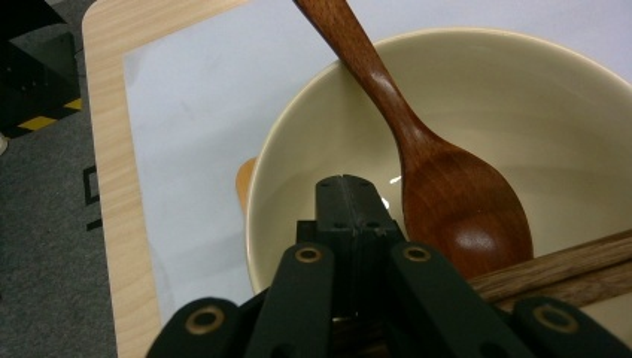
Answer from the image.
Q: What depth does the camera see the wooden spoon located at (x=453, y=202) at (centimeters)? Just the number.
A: 12.0
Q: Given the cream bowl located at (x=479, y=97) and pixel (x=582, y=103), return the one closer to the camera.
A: pixel (x=582, y=103)
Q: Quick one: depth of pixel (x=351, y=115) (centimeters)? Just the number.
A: 12.4
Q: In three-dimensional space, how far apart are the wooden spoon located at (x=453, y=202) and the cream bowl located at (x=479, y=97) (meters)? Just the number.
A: 0.040
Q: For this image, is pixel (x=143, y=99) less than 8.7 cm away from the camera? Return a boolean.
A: false
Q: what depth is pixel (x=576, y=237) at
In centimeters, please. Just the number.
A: 11.2
